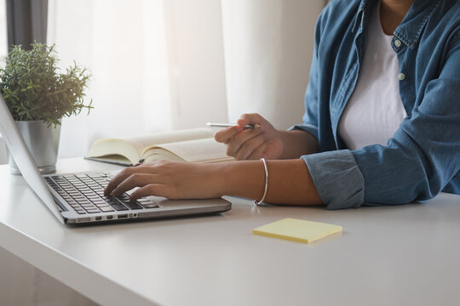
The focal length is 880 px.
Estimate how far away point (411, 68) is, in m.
1.50
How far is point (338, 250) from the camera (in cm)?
110.7
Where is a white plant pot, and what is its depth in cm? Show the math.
Location: (38, 145)
Opposite edges: (40, 172), (41, 121)
Apparent span = sqrt((41 - 40)^2 + (172 - 121)^2) = 51 px
Actual span: about 9.3 cm
Depth = focal length * actual span / apparent span = 880 * 9.3 / 51 = 160.5 cm
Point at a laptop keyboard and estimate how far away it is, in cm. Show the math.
Location: (94, 194)
Opposite edges: (46, 181), (158, 206)
Apparent span = sqrt((158 - 46)^2 + (206 - 181)^2) = 115 px
Actual span: about 17.1 cm
Depth = focal length * actual span / apparent span = 880 * 17.1 / 115 = 130.9 cm
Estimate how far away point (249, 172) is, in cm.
131.5
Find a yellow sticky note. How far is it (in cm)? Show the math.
Location: (297, 229)
Opposite edges: (252, 229), (341, 230)
Apparent span = sqrt((341 - 252)^2 + (230 - 229)^2) = 89 px
Actual span: about 11.7 cm
Depth = focal length * actual span / apparent span = 880 * 11.7 / 89 = 115.7 cm
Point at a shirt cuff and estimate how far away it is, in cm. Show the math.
Location: (336, 178)
Opposite edges: (317, 153), (359, 206)
Apparent span = sqrt((359 - 317)^2 + (206 - 153)^2) = 68 px
Actual span: about 10.1 cm
Depth = focal length * actual span / apparent span = 880 * 10.1 / 68 = 130.7 cm
